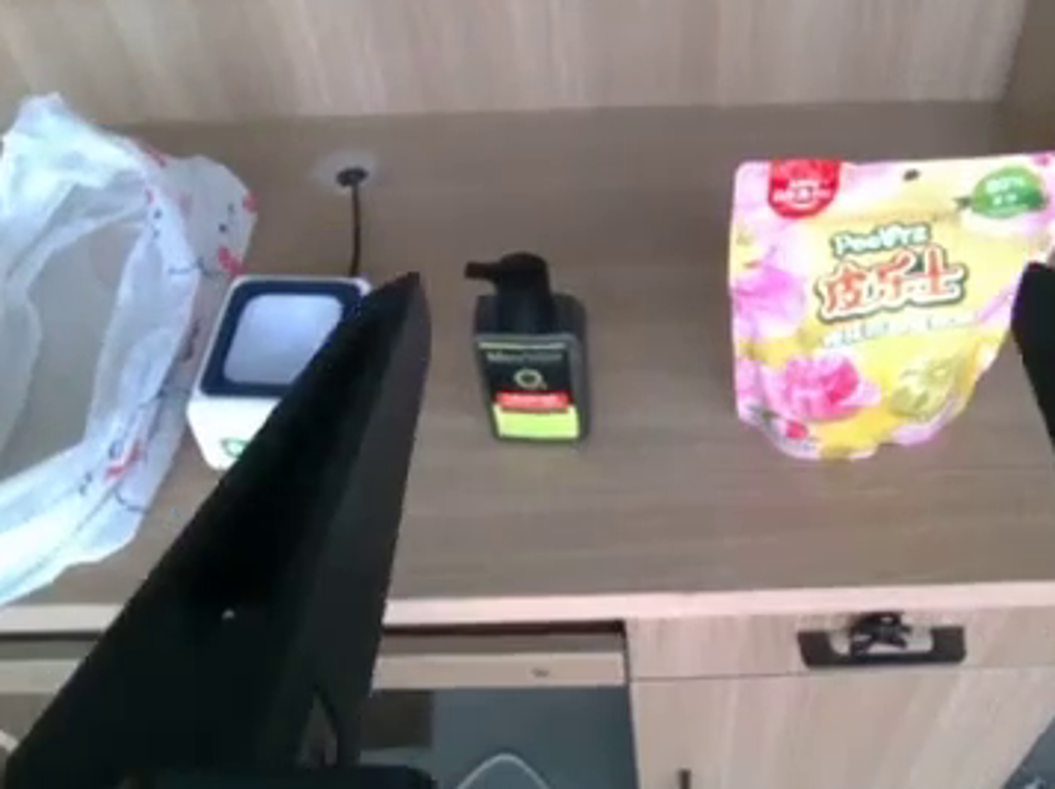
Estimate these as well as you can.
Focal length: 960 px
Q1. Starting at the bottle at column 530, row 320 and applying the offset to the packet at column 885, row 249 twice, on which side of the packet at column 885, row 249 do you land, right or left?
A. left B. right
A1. B

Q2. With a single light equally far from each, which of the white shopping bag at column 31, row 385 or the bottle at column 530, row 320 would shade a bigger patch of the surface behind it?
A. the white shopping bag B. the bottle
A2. A

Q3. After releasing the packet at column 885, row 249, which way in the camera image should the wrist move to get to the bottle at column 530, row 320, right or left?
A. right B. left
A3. B

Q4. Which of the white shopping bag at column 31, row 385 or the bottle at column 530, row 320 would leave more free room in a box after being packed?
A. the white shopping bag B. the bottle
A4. B

